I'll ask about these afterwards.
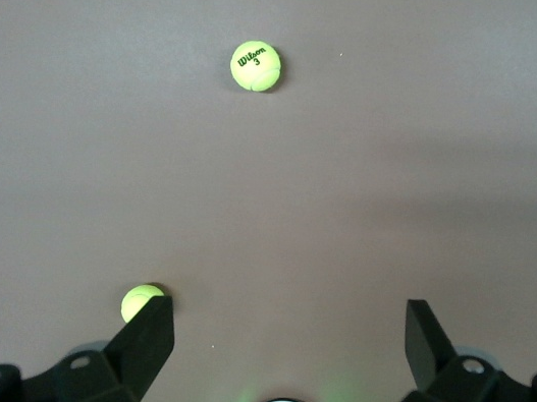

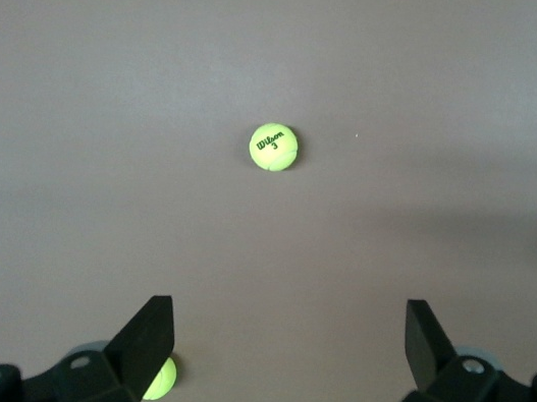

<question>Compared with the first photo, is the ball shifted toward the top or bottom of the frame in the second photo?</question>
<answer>bottom</answer>
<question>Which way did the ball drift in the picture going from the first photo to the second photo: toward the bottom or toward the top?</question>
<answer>toward the bottom</answer>
